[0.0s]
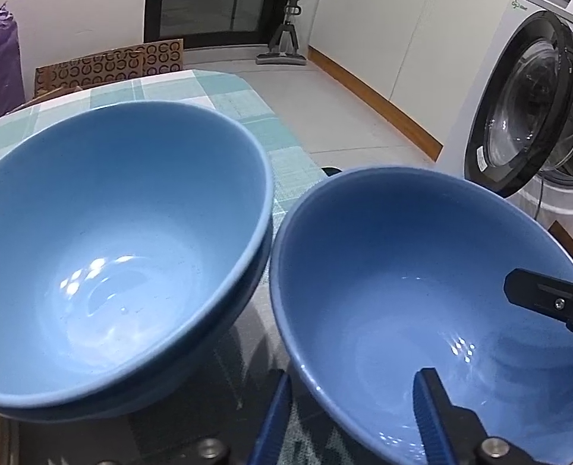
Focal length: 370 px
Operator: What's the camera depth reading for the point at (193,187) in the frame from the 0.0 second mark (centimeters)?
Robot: 19.6
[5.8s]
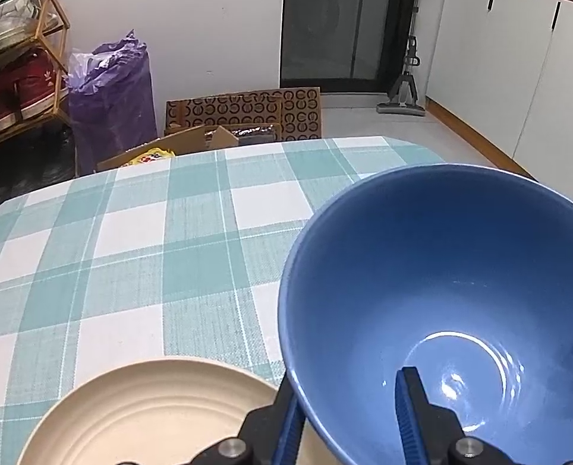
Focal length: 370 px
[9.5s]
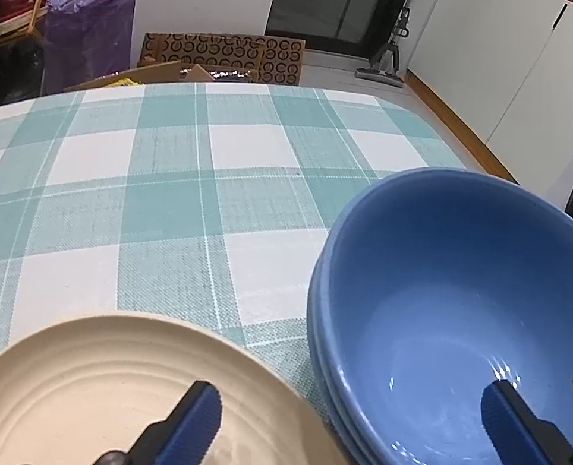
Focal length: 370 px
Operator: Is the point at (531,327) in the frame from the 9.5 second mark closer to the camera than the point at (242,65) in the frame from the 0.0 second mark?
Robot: Yes.
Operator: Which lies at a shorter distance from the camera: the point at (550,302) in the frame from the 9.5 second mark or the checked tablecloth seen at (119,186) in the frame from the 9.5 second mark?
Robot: point at (550,302) in the frame from the 9.5 second mark
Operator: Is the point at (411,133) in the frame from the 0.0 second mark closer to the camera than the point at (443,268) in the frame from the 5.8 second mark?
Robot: No.
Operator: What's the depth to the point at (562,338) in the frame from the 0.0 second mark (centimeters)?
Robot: 14.4
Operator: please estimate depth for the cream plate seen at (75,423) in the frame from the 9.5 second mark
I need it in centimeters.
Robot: 13.6
